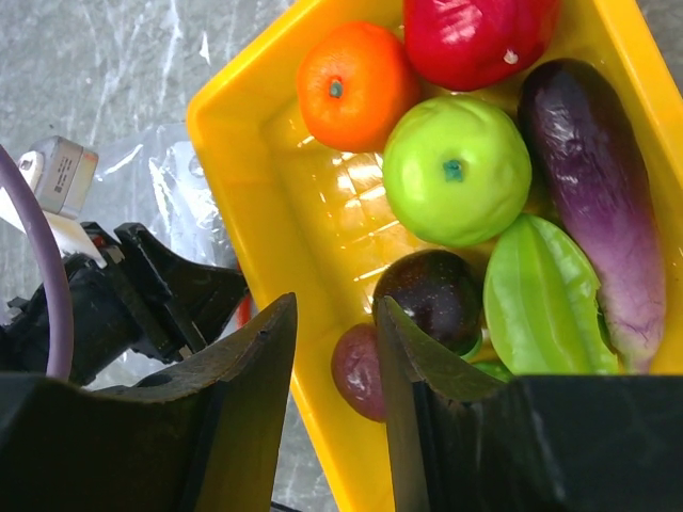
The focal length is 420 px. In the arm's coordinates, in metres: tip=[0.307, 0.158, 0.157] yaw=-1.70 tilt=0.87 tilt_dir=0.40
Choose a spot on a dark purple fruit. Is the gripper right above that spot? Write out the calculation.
Dark purple fruit: pixel (432, 283)
Spot straight below the gripper: (434, 263)
Error right in the image: about 0.002 m
Error up in the image: about -0.009 m
Image right, in the arm's axes = (cos(yaw), sin(yaw)) = (cos(-1.70), sin(-1.70)) = (-0.129, -0.992)
Image up, in the arm's axes = (-sin(yaw), cos(yaw)) = (0.992, -0.129)
Move = error right * image right + error up * image up = 0.002 * (-0.129, -0.992) + (-0.009) * (0.992, -0.129) = (-0.009, -0.001) m
Goal = tip + move = (0.307, 0.158) + (-0.009, -0.001) = (0.298, 0.157) m
Distance to move = sqrt((-0.009)^2 + (-0.001)^2) = 0.009 m
Lined up (within 0.02 m)? 0.009 < 0.02, so yes
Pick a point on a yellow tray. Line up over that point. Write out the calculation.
Yellow tray: pixel (314, 229)
Spot straight below the gripper: (434, 263)
Error right in the image: about -0.110 m
Error up in the image: about 0.011 m
Image right, in the arm's axes = (cos(yaw), sin(yaw)) = (cos(-1.70), sin(-1.70)) = (-0.129, -0.992)
Image up, in the arm's axes = (-sin(yaw), cos(yaw)) = (0.992, -0.129)
Move = error right * image right + error up * image up = -0.110 * (-0.129, -0.992) + 0.011 * (0.992, -0.129) = (0.025, 0.108) m
Goal = tip + move = (0.307, 0.158) + (0.025, 0.108) = (0.332, 0.266) m
Distance to move = sqrt(0.025^2 + 0.108^2) = 0.111 m
Lined up already (within 0.02 m)? 0.111 >= 0.02, so no
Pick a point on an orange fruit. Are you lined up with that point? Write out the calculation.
Orange fruit: pixel (356, 80)
Spot straight below the gripper: (434, 263)
Error right in the image: about -0.042 m
Error up in the image: about 0.100 m
Image right, in the arm's axes = (cos(yaw), sin(yaw)) = (cos(-1.70), sin(-1.70)) = (-0.129, -0.992)
Image up, in the arm's axes = (-sin(yaw), cos(yaw)) = (0.992, -0.129)
Move = error right * image right + error up * image up = -0.042 * (-0.129, -0.992) + 0.100 * (0.992, -0.129) = (0.105, 0.029) m
Goal = tip + move = (0.307, 0.158) + (0.105, 0.029) = (0.412, 0.187) m
Distance to move = sqrt(0.105^2 + 0.029^2) = 0.109 m
Lined up (within 0.02 m)? 0.109 >= 0.02, so no
